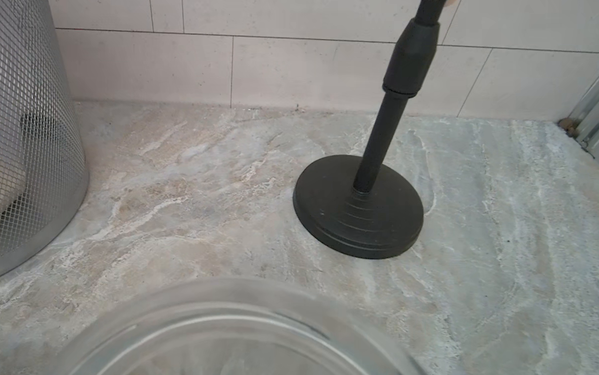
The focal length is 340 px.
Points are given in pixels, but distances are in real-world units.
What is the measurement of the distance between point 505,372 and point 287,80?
0.347 m

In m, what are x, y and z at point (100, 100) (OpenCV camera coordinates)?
(-0.259, -0.106, 0.397)

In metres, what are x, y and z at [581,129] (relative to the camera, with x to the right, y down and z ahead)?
(0.343, -0.066, 0.513)

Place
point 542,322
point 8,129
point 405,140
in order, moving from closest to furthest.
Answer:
point 8,129 < point 542,322 < point 405,140

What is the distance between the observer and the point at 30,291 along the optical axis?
0.212 m

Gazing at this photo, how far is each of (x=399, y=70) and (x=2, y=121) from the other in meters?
0.269

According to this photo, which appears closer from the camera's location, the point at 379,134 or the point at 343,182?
the point at 379,134

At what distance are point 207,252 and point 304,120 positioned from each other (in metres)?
0.216

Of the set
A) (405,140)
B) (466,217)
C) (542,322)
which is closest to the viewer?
(542,322)

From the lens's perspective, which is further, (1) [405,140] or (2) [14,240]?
(1) [405,140]

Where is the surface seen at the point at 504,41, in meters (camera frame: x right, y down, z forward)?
(0.230, -0.157, 0.461)

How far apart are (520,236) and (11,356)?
415 mm

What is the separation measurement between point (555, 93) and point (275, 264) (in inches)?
17.35

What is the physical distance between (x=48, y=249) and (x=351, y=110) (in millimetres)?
392

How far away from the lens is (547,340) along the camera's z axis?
10.82 inches

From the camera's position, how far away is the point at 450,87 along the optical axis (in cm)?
48.4

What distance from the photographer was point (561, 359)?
0.266 meters

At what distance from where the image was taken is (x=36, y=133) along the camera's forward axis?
22.2cm

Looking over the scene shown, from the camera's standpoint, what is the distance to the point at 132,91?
42.1 cm

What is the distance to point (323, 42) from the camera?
1.411ft

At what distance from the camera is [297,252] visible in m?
0.285

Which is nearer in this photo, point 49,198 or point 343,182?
point 49,198

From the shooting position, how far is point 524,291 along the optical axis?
302 millimetres
